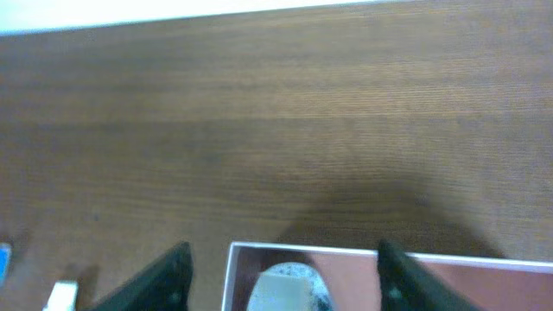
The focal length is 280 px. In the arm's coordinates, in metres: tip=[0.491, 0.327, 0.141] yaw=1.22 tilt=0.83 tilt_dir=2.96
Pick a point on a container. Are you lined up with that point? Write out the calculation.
Container: pixel (352, 278)
Where the gripper would land, going straight down: (292, 261)
Gap right in the picture: about 0.036 m
Gap up in the picture: about -0.010 m
Picture right, in the arm's axes = (cos(yaw), sin(yaw)) = (cos(1.22), sin(1.22)) = (0.344, 0.939)
Picture up, in the arm's axes = (-sin(yaw), cos(yaw)) = (-0.939, 0.344)
Move = gap right * picture right + gap up * picture up = 0.036 * (0.344, 0.939) + (-0.010) * (-0.939, 0.344) = (0.022, 0.030) m
New position = tip + move = (0.491, 0.327) + (0.022, 0.030) = (0.513, 0.357) m
Length of the move = sqrt(0.022^2 + 0.030^2) = 0.037 m
Lined up (within 0.02 m)? 0.037 >= 0.02, so no
